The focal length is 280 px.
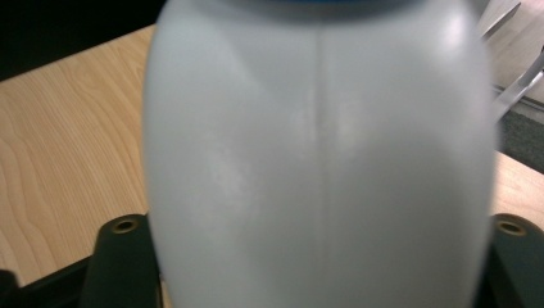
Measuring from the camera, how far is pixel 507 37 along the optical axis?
1.424 metres

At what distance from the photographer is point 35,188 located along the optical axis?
0.269 meters

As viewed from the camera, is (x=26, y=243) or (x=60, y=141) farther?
(x=60, y=141)

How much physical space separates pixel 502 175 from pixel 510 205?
0.034m

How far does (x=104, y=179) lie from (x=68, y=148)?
0.070 meters

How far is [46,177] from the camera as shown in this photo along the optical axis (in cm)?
27.6

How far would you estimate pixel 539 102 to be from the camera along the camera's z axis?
45.13 inches

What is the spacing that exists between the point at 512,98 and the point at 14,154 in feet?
4.956

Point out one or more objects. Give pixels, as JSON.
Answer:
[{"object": "bottle", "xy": [321, 159]}]

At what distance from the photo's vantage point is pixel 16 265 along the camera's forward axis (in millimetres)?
223

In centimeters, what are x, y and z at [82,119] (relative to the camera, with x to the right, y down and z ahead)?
(-22.3, -4.0, 32.7)

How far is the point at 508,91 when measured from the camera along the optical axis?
1139 mm

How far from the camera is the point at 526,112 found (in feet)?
3.650

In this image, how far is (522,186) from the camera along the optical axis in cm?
25.1

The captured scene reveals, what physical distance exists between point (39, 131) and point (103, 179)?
0.401ft

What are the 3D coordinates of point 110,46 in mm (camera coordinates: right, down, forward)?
(-249, -166, 430)

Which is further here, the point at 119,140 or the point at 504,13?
the point at 504,13

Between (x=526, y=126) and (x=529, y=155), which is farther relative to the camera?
(x=526, y=126)
